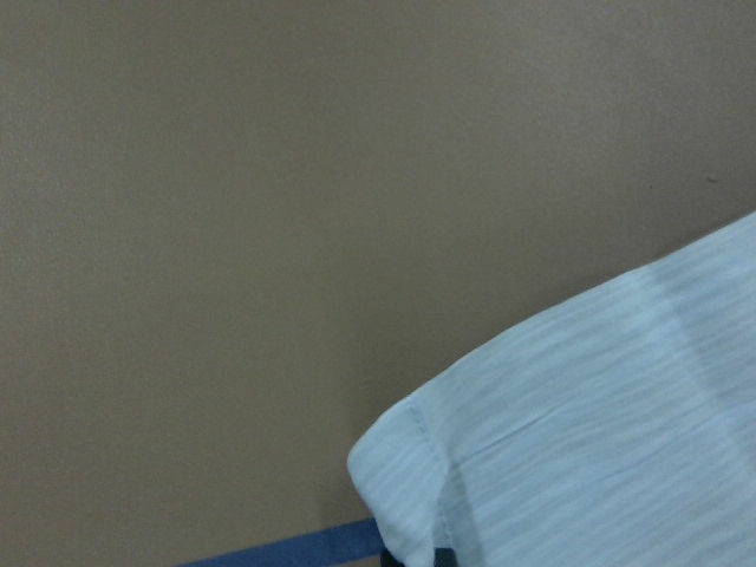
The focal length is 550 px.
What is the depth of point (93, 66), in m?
0.193
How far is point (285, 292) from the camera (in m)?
0.174
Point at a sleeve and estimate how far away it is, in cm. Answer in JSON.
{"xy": [397, 469], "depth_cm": 15.7}
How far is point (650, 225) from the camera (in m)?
0.179
